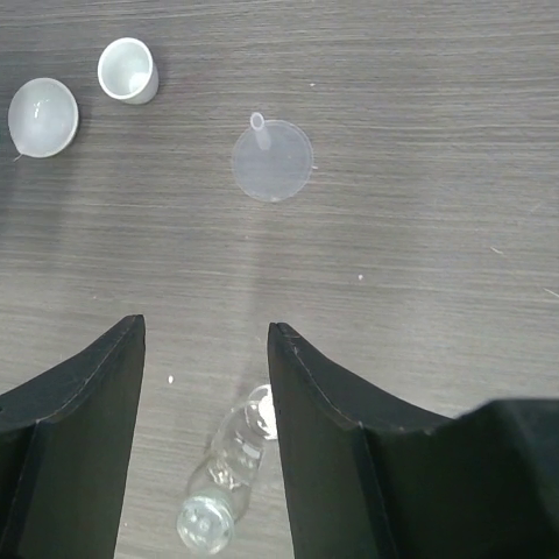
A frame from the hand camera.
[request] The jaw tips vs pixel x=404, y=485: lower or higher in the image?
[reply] Higher
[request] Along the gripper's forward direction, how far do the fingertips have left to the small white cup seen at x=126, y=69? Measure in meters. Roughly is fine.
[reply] 0.27 m
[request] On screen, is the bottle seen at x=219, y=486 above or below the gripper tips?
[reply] Below
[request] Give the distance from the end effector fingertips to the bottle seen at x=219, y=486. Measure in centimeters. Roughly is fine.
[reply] 20 cm
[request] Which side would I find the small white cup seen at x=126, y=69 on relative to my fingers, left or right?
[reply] Left
